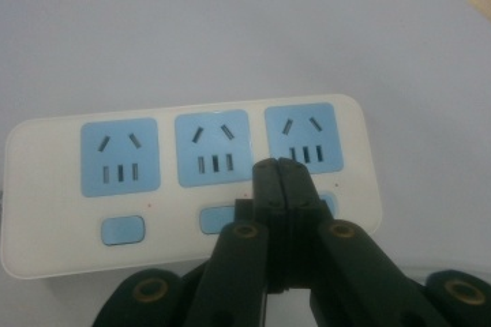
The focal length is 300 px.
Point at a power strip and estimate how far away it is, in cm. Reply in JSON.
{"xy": [127, 180], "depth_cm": 13.0}
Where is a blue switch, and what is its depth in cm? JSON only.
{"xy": [123, 228], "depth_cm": 12.6}
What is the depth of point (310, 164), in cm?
13.7
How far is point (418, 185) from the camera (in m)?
0.170
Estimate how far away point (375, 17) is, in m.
0.193
